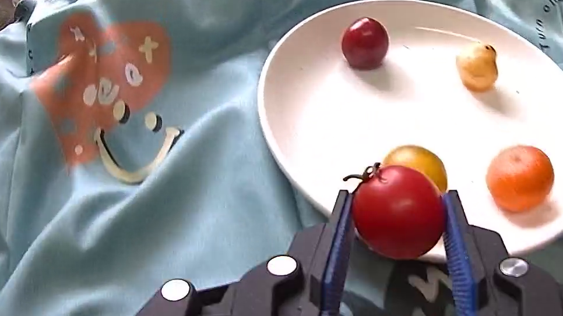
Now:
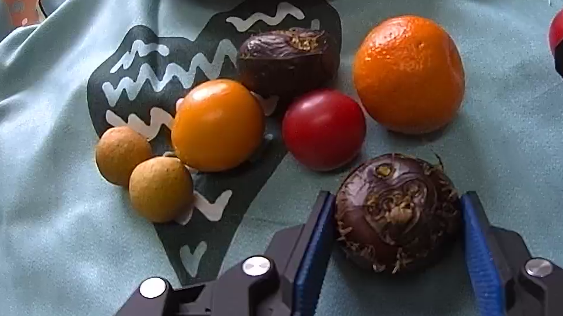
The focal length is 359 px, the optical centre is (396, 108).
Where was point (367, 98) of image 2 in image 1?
out of view
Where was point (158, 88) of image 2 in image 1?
out of view
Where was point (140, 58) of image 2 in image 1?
out of view
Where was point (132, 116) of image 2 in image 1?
out of view
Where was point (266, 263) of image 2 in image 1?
on the gripper
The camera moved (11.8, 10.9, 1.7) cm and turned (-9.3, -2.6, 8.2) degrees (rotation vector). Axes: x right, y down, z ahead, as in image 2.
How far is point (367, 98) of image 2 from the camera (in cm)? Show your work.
Same point in image 1: out of view, so can't triangulate
Estimated depth ~ 13.0 cm
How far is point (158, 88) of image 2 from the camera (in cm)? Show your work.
Same point in image 1: out of view, so can't triangulate
Estimated depth ~ 14.5 cm
